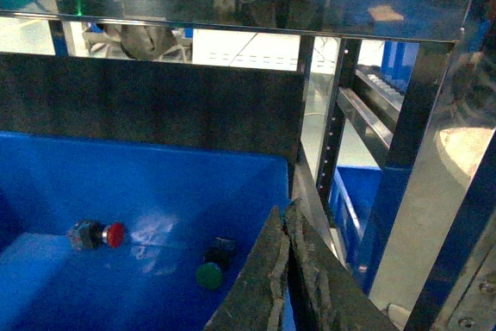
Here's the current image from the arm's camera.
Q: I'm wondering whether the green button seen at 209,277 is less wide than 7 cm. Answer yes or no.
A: yes
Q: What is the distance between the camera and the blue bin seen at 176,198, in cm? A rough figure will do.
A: 51 cm
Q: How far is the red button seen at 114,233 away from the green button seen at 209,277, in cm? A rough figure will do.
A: 16 cm
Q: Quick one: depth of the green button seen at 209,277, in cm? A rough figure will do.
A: 46 cm
